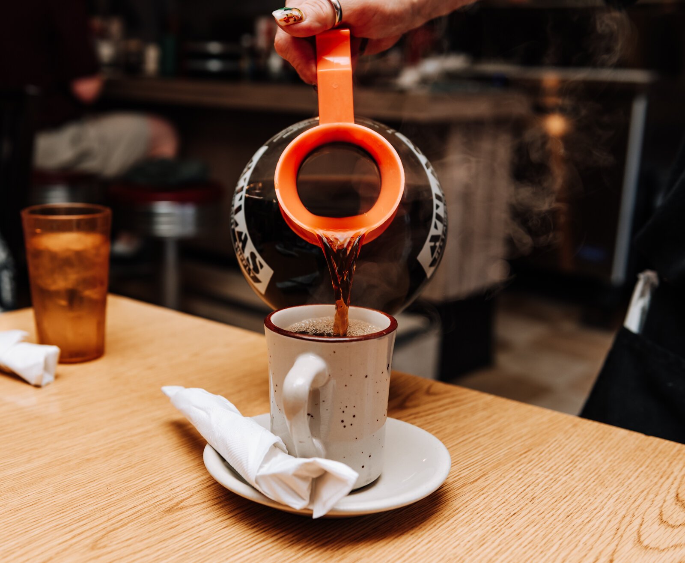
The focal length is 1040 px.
Operator: Not the length, the width: how wide is the glass coffee carafe at [338, 202]? Use a full sentence.
Robot: Width-wise, the glass coffee carafe at [338, 202] comes in at 5.9 inches.
Operator: Not the length, the width: how wide is the speckled ceramic mug at [332, 388]? Use a full sentence.
Robot: Width-wise, the speckled ceramic mug at [332, 388] comes in at 2.8 inches.
Operator: The glass coffee carafe at [338, 202] or the speckled ceramic mug at [332, 388], farther from camera? Use a full sentence.
Robot: Ranking the glass coffee carafe at [338, 202] and the speckled ceramic mug at [332, 388] by depth, the farther comes out as the glass coffee carafe.
Operator: How long is the amber plastic tumbler at [69, 276] please? Use a full sentence.
Robot: At its longest, the amber plastic tumbler at [69, 276] measures roughly 5.0 inches.
Operator: ok so the speckled ceramic mug at [332, 388] or the white saucer at [384, 493], which is the big one
Use a full sentence.
Robot: For the speckled ceramic mug at [332, 388] versus the white saucer at [384, 493], the larger object is the white saucer.
Operator: What distance separates the amber plastic tumbler at [69, 276] from the camera? Use a full sentence.
Robot: From the viewpoint of this photo, the amber plastic tumbler at [69, 276] is 32.7 inches away.
